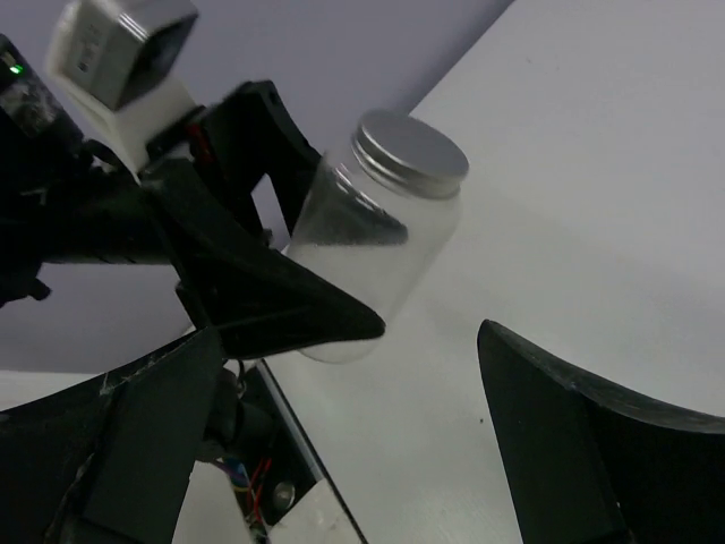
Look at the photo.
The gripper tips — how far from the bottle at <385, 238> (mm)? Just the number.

55

